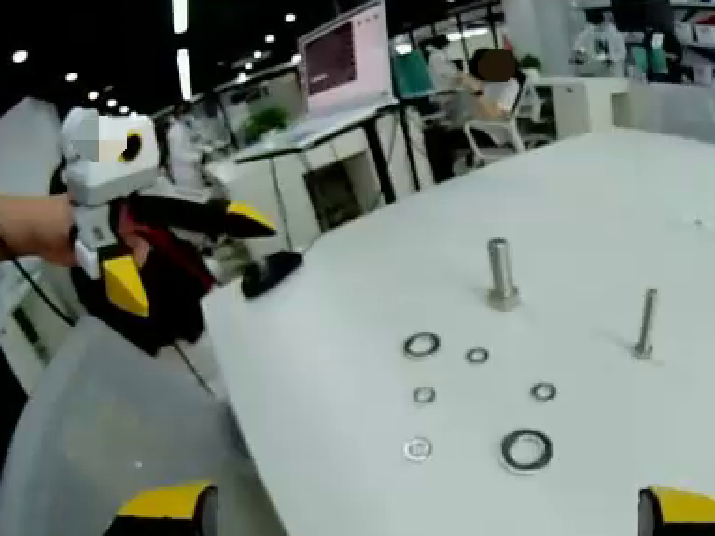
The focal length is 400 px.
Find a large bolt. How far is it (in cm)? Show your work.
Position in the image: (504, 297)
Edges: (503, 239), (503, 309)
Size in pixels = 309 - 239 = 70 px
Actual size ≈ 6.6 cm
Depth = focal length * actual size / size in pixels = 400 * 6.6 / 70 = 37.7 cm
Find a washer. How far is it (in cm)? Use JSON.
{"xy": [534, 441], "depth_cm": 24.8}
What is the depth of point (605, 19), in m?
2.560
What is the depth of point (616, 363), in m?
0.282
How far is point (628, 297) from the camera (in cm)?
34.2
